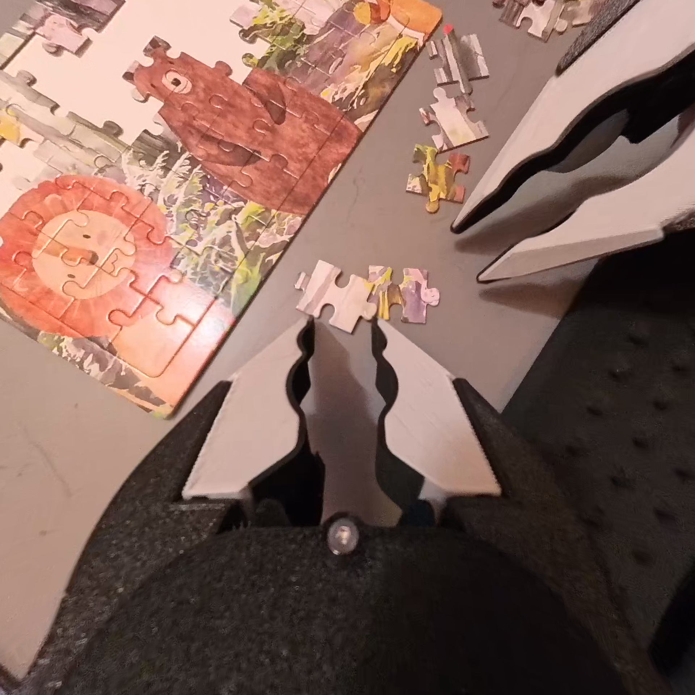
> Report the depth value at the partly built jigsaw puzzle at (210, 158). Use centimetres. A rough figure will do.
Looks like 17 centimetres.
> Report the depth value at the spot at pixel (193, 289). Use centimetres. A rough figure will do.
Looks like 16 centimetres.
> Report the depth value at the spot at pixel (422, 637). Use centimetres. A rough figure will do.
Looks like 4 centimetres.
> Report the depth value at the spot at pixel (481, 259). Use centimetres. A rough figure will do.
Looks like 17 centimetres.
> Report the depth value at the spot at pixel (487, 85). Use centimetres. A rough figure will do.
Looks like 18 centimetres.
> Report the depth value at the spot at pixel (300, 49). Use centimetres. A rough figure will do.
Looks like 18 centimetres.
